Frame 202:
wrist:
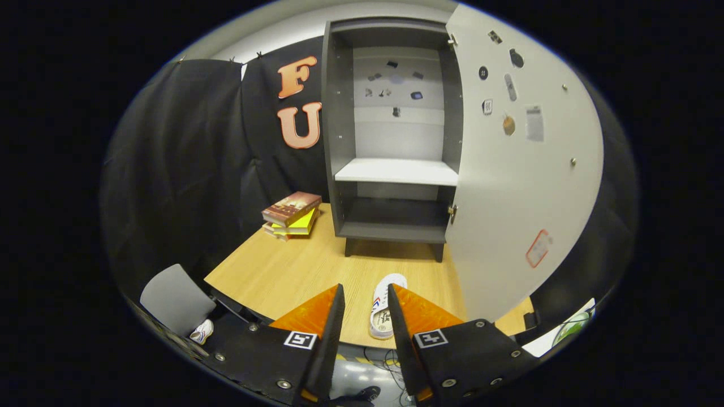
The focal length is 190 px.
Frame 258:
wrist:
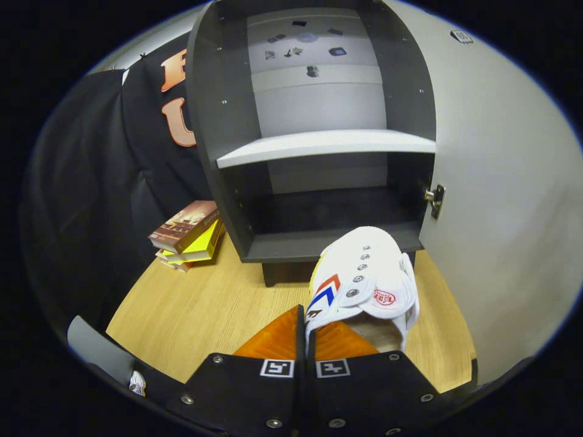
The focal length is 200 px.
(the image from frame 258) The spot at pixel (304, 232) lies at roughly 36.5cm from the camera.
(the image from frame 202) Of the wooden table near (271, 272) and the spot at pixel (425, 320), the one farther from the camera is the wooden table near (271, 272).
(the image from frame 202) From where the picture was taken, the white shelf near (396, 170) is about 48.3cm away.
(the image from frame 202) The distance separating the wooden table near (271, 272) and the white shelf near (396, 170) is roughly 50.2cm.
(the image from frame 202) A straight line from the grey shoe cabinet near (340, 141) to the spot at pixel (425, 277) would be 49.2cm long.
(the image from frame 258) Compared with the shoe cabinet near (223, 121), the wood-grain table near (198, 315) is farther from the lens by 6.6cm.
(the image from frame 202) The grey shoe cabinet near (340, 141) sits 45.9cm from the camera.
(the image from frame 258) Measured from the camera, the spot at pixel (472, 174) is 14.3cm away.
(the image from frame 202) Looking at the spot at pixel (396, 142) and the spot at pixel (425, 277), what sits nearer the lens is the spot at pixel (425, 277).
